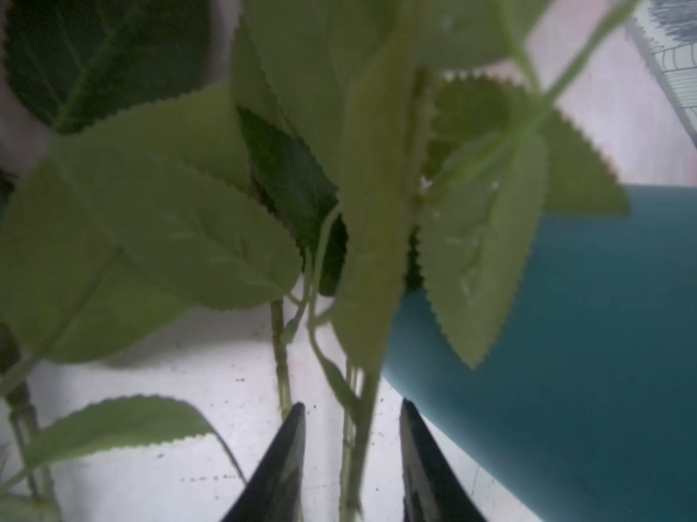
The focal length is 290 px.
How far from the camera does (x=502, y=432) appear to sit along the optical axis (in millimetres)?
71

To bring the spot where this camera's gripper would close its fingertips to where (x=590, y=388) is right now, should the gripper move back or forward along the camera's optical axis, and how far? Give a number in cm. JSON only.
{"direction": "back", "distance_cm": 4.2}

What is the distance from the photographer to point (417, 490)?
0.244ft

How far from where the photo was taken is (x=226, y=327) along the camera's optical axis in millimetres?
101

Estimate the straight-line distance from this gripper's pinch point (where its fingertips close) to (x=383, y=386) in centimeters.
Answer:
5.4

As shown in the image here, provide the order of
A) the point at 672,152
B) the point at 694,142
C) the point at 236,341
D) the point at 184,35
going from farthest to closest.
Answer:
the point at 694,142
the point at 672,152
the point at 236,341
the point at 184,35

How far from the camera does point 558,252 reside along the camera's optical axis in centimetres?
6.5

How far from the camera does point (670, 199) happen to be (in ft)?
0.199

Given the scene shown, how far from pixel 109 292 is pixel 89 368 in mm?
34

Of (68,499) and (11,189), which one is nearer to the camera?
(11,189)

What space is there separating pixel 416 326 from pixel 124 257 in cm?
7.9

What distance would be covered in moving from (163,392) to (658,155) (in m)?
0.386

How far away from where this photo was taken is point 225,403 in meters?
0.109

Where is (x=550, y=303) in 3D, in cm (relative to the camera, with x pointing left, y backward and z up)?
(-4.4, -6.2, -0.8)

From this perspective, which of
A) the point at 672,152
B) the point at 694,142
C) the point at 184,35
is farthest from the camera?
the point at 694,142

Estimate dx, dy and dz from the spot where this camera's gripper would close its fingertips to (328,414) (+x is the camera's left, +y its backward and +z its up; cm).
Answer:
(1.1, -3.6, -1.6)

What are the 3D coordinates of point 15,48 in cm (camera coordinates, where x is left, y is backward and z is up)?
(7.3, -6.4, 4.4)

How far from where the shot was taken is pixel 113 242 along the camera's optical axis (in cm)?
6.7

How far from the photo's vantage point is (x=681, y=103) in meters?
0.271

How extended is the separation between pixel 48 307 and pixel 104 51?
57 millimetres

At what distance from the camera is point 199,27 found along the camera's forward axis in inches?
3.16

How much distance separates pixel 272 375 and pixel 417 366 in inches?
2.21

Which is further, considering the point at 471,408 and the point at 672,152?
the point at 672,152

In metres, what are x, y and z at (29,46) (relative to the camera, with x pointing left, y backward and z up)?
(0.071, -0.065, 0.045)

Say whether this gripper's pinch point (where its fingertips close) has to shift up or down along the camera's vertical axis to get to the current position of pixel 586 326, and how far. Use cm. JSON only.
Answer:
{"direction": "up", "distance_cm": 3.6}

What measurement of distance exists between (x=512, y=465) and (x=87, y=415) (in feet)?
0.374
